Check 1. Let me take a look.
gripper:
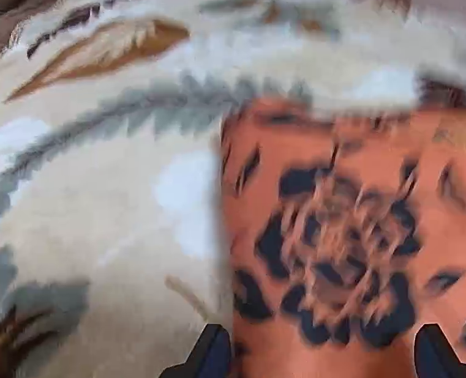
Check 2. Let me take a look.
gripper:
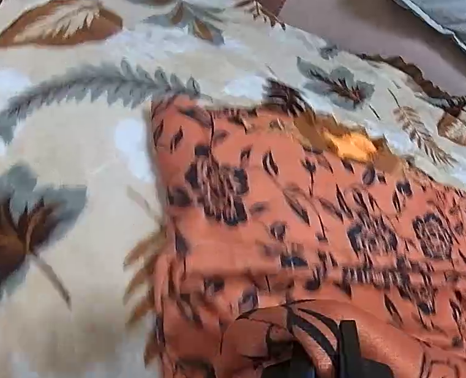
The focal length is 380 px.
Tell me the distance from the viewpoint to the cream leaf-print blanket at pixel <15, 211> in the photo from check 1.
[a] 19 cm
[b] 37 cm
a
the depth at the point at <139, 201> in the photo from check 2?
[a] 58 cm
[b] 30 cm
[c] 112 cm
b
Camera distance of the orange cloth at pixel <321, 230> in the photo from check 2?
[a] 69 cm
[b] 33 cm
b
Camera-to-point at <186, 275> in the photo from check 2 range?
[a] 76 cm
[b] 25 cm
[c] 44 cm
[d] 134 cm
b
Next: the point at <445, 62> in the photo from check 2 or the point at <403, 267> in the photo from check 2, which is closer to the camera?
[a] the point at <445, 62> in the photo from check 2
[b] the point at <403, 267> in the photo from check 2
b
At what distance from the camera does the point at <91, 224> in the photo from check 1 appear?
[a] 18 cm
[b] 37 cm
a
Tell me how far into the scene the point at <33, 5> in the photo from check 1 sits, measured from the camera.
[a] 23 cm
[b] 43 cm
b
